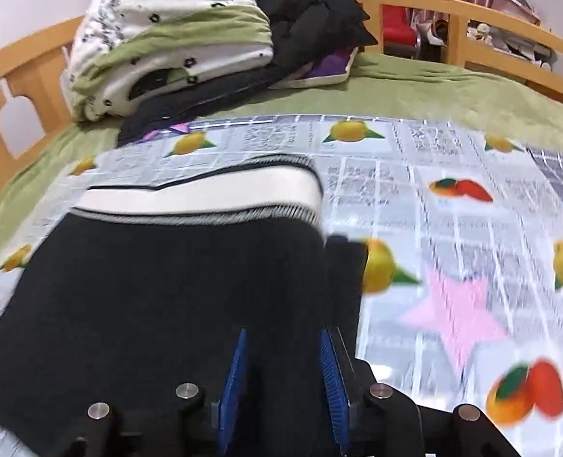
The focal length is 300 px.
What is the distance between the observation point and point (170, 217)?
0.677 ft

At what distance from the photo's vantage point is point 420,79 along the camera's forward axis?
626 mm

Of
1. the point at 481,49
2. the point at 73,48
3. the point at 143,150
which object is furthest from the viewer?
the point at 481,49

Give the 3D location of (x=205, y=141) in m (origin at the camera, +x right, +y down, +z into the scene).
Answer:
(-0.120, -0.141, 0.448)

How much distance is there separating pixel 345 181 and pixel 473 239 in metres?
0.154

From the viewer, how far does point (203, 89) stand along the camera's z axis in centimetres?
55.1

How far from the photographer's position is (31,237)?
1.170 feet

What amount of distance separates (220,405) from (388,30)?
1.817 m

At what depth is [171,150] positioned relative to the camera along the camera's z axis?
1.478 feet

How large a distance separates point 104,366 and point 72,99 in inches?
32.24

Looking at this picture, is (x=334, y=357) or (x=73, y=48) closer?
(x=334, y=357)

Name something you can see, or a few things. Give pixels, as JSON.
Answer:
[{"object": "pants", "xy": [152, 298]}, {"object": "wooden bed rail", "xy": [494, 24]}]

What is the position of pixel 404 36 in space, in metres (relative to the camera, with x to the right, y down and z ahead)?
(0.668, -1.090, 1.300)

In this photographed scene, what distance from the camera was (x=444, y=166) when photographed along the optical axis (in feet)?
1.107

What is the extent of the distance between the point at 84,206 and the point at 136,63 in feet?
1.397

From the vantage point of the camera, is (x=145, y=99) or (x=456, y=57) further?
(x=456, y=57)

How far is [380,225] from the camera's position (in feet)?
0.910

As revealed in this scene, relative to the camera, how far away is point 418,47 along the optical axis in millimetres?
1296
